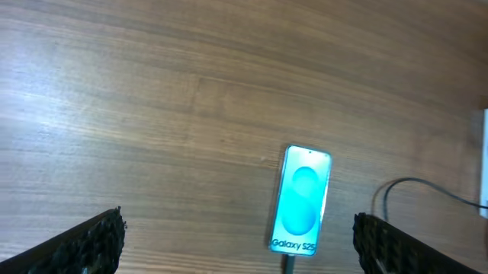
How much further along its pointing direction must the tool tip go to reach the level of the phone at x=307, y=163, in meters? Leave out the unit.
0.226
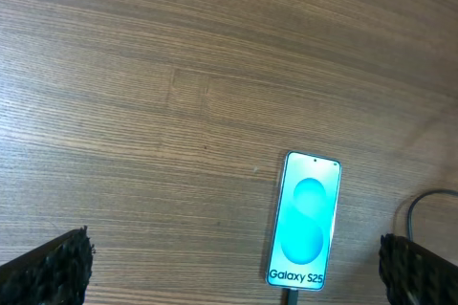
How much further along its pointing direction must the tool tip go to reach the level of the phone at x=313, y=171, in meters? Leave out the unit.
0.228
